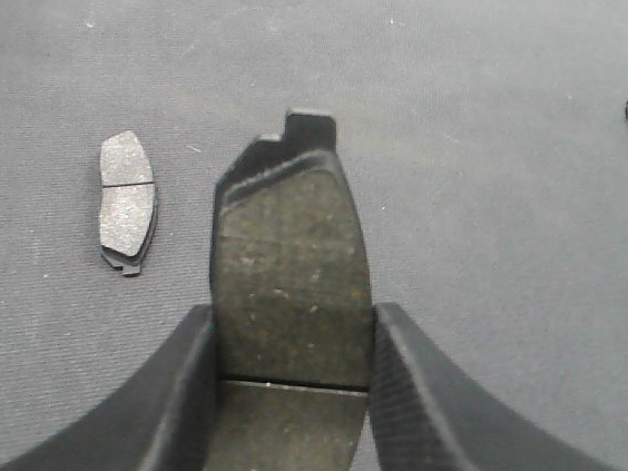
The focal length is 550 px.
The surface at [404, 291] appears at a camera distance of 36.9 centimeters.
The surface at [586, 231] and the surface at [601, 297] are 5.6 centimeters apart.
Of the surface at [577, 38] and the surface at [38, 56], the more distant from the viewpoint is the surface at [577, 38].
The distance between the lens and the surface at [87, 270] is 33.5 centimeters.
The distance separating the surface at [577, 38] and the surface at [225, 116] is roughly 38.5 centimeters.
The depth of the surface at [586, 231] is 42.4 centimeters.
